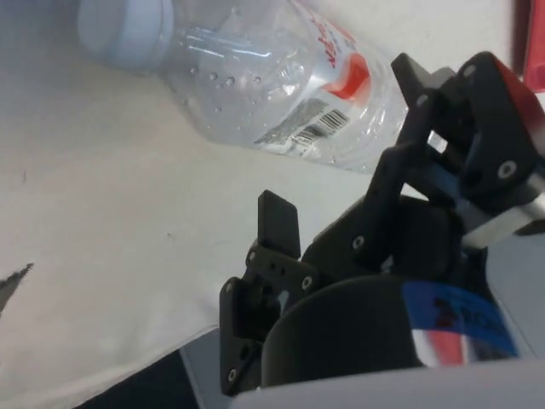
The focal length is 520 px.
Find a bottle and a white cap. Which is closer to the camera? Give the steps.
Bottle: pixel (264, 74), depth ≈ 19.9 cm
White cap: pixel (128, 33), depth ≈ 16.9 cm
Depths: 16.9 < 19.9
Closer to the camera: white cap
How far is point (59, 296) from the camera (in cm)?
43.1
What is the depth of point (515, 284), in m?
1.092
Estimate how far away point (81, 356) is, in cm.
59.9
